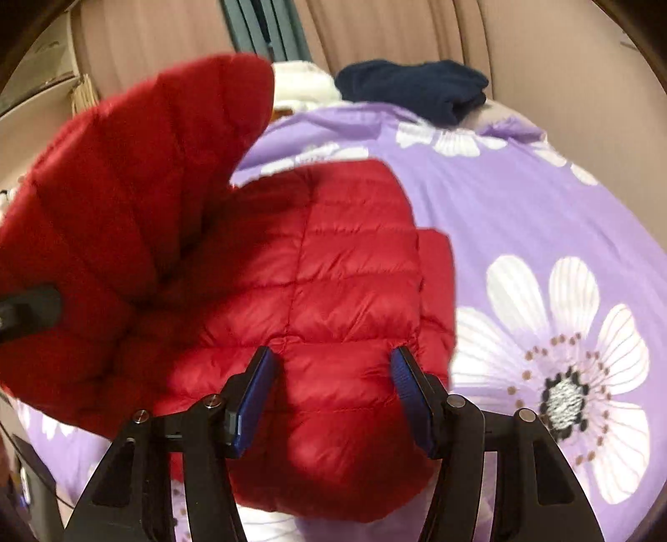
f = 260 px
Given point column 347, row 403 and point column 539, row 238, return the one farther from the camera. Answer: point column 539, row 238
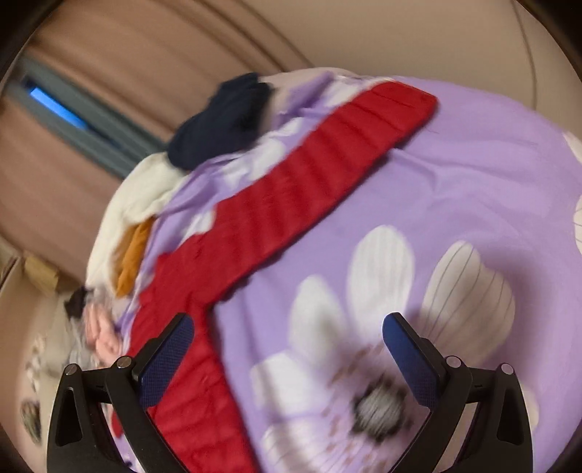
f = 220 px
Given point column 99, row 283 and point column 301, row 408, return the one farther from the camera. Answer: point column 99, row 283
